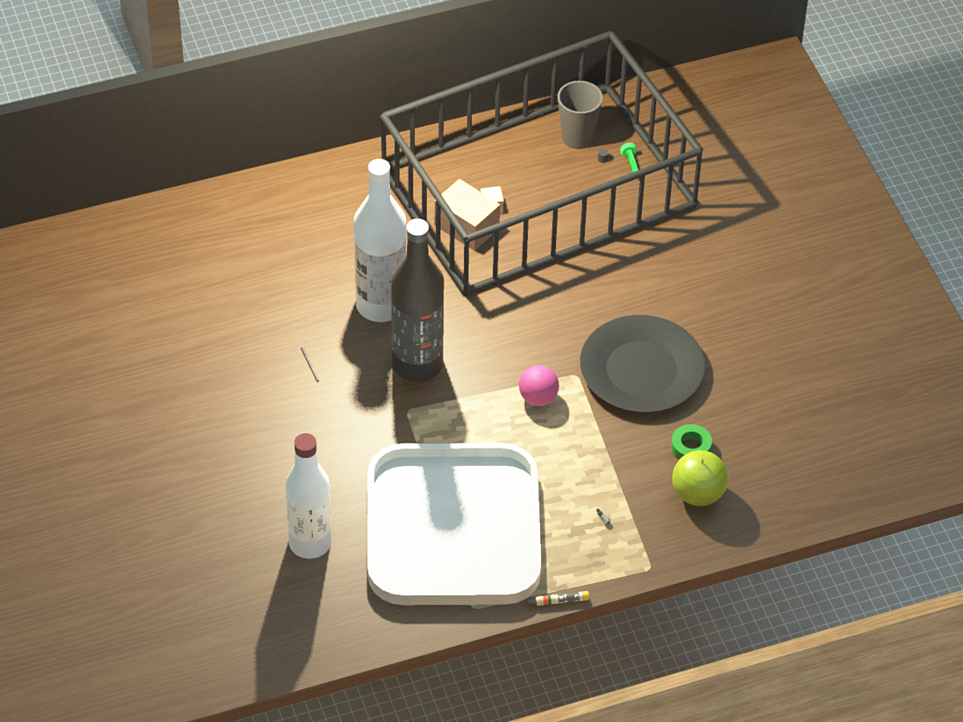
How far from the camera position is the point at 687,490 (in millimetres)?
4282

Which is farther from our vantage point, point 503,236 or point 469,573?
point 503,236

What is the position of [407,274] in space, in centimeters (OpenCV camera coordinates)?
(-10.6, -12.3, 430.2)

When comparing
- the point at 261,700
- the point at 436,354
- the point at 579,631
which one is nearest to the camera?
the point at 261,700

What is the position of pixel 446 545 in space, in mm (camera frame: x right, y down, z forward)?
(-49, 260, 4272)

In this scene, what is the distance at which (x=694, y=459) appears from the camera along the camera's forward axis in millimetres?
4289

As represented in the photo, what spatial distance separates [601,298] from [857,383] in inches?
16.03

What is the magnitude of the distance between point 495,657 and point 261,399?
2.607 feet

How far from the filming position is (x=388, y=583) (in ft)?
13.87

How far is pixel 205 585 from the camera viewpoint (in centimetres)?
422.6

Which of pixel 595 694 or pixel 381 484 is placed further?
pixel 595 694

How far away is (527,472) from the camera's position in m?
4.36

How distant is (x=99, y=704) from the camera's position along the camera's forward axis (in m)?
4.10

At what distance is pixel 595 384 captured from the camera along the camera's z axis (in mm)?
4444

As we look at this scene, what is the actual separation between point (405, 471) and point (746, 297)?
0.61 metres

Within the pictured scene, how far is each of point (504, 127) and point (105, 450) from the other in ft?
2.84

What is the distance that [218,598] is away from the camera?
4212 millimetres
